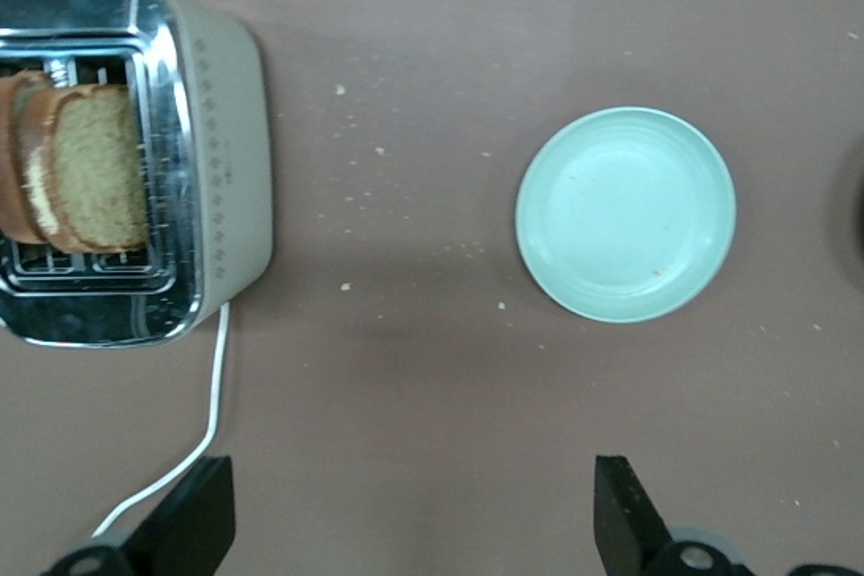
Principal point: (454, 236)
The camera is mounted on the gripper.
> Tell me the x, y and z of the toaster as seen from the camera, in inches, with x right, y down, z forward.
(-9.4, -5.3, 14.7)
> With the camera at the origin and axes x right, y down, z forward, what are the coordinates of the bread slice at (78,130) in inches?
(-8.9, -2.5, 14.3)
